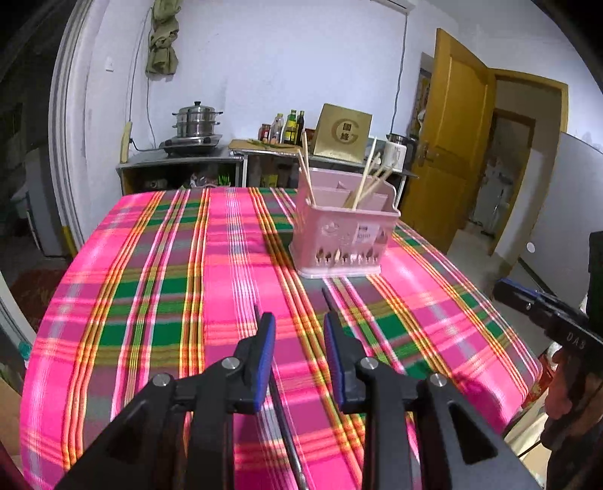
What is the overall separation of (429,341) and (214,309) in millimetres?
284

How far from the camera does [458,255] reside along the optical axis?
2.130 metres

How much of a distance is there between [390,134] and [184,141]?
1216 mm

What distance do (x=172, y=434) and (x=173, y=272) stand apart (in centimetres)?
29.6

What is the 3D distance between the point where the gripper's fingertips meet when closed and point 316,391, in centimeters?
11.8

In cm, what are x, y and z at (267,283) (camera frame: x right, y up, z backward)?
(-4.2, -3.4, -31.8)

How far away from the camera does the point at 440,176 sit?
146.8 cm

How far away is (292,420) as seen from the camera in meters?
0.171

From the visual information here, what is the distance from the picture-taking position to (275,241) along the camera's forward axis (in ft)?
1.371

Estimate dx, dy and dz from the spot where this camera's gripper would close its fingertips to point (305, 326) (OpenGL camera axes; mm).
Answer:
(9, -45, -136)

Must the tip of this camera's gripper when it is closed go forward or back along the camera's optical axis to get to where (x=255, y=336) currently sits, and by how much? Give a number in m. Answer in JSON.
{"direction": "back", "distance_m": 0.032}

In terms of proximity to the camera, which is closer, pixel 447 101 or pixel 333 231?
pixel 333 231

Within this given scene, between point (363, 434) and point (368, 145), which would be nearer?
point (363, 434)

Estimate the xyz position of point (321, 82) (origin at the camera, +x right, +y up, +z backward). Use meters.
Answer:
(0.166, 1.250, -1.286)

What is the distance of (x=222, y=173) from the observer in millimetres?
1174

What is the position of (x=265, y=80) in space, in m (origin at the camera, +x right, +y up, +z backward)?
(-0.220, 1.211, -1.224)

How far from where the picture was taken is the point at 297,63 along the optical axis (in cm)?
117.7

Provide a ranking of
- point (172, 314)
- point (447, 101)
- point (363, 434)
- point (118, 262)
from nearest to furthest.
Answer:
point (363, 434) → point (172, 314) → point (118, 262) → point (447, 101)

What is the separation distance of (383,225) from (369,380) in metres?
0.288

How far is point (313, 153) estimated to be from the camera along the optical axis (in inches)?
47.99

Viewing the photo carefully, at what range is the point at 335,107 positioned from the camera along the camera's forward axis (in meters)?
1.046

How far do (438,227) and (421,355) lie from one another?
6.287ft

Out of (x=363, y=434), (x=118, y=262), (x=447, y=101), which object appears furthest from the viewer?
(x=447, y=101)

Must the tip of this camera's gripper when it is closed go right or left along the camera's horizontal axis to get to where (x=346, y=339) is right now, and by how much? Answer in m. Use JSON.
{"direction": "right", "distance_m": 0.021}

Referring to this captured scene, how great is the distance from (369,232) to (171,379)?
1.019 ft

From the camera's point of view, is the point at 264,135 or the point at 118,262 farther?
the point at 264,135

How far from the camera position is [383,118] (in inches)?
59.16
